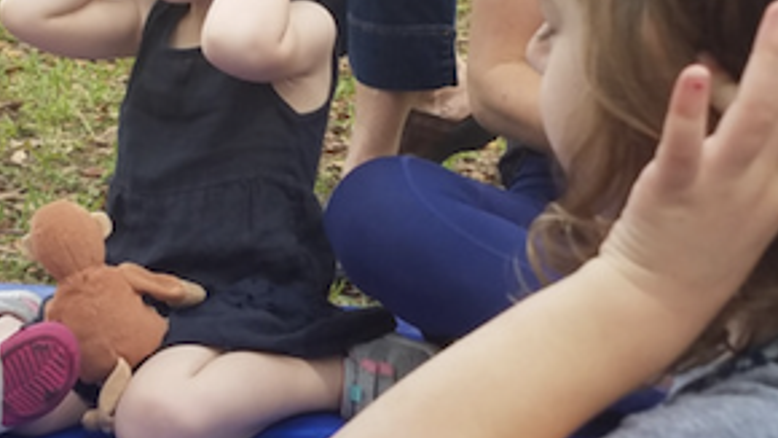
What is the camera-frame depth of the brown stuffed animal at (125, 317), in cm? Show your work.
Edges: (25, 240), (165, 336)
Actual size parallel to the image plane ≈ 25.1 cm
Size in the image = √((165 - 25)² + (336 - 240)²) = 170 px
Focal length ≈ 1530 px
Distance = focal length × actual size / size in the image = 1530 × 25.1 / 170 = 225.9 cm
